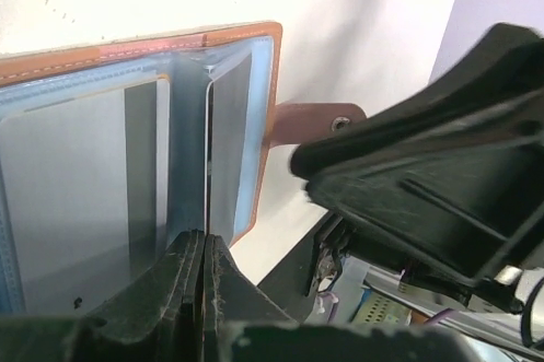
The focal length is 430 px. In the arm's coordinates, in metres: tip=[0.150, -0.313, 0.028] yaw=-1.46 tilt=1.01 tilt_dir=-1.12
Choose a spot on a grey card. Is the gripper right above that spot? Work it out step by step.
Grey card: pixel (83, 160)
Where the gripper would land: (178, 226)
Gap right in the picture ≈ -0.033 m
Gap up in the picture ≈ 0.044 m
Picture right, in the arm's axes = (cos(yaw), sin(yaw)) = (cos(-1.46), sin(-1.46)) = (0.111, -0.994)
Picture up, in the arm's axes = (-sin(yaw), cos(yaw)) = (0.994, 0.111)
Move = gap right * picture right + gap up * picture up = -0.033 * (0.111, -0.994) + 0.044 * (0.994, 0.111) = (0.040, 0.038) m
Goal = tip + move = (0.150, -0.313) + (0.040, 0.038) = (0.190, -0.275) m
Distance to move = sqrt(0.040^2 + 0.038^2) = 0.055 m
Lined up (within 0.02 m)? 0.055 >= 0.02, so no
